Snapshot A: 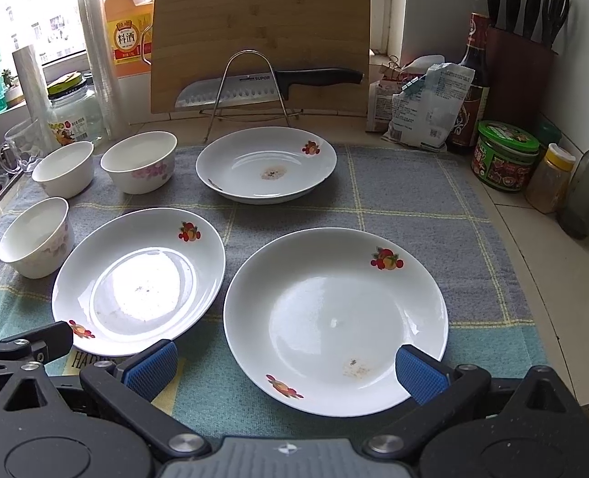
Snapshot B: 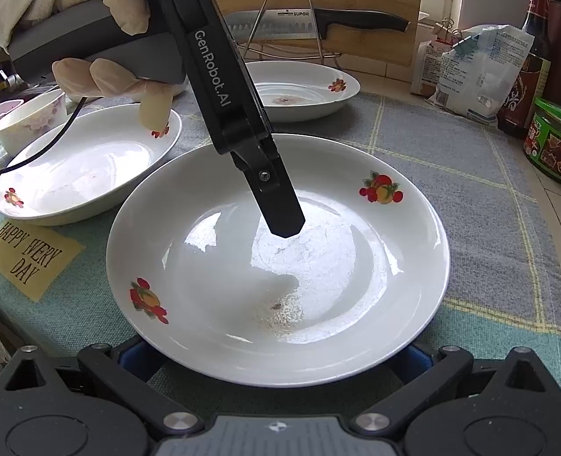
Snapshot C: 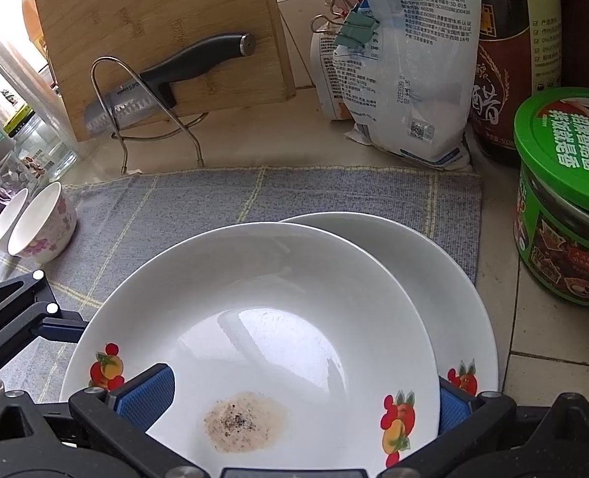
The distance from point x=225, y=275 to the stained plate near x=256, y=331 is 31 mm.
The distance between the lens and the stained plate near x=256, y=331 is 164 mm.
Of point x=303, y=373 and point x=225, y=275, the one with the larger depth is point x=225, y=275.
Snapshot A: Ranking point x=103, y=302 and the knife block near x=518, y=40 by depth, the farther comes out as the knife block near x=518, y=40.
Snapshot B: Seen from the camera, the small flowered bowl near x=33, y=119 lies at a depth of 255 mm.
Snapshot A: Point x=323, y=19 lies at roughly 438 mm from the camera.
